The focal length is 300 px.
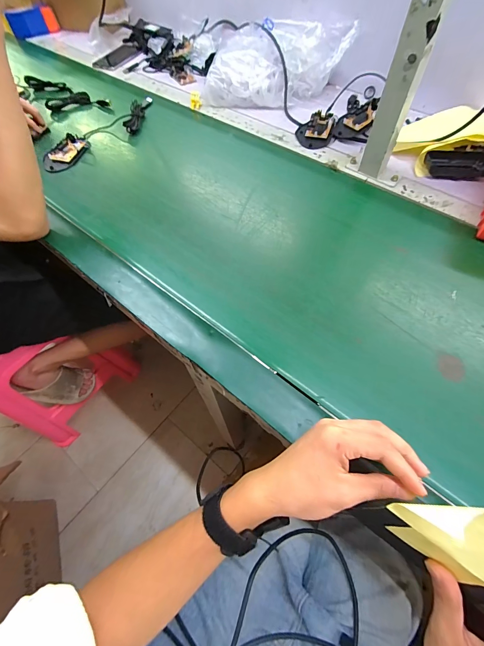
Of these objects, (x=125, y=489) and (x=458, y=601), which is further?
(x=125, y=489)

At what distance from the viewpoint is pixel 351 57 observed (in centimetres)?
68.5

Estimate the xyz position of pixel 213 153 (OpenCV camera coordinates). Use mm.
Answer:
(-57, -340, 601)

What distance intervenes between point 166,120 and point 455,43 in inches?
23.47

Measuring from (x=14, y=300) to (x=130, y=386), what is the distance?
1.821ft

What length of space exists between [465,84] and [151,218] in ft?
2.236

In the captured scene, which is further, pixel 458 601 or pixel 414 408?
pixel 414 408

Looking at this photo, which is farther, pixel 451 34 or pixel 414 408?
pixel 451 34

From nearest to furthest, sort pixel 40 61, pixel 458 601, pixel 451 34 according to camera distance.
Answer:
pixel 458 601, pixel 451 34, pixel 40 61

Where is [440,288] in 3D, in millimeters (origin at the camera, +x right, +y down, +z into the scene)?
(279, -48, 421)

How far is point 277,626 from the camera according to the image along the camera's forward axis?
0.358 meters

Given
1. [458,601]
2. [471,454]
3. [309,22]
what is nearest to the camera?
[458,601]

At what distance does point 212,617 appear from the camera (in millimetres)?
359

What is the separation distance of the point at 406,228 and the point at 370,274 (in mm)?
128

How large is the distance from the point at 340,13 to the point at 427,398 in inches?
31.71

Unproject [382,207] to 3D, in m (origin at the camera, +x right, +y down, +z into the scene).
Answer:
(0.240, -0.197, 0.512)

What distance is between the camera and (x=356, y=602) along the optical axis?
1.129ft

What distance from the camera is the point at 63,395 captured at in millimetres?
899

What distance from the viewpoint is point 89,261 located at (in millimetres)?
461

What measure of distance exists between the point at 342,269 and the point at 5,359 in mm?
814

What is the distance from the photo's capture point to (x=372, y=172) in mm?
534

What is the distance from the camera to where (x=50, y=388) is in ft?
2.861

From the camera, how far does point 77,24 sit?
0.950 metres
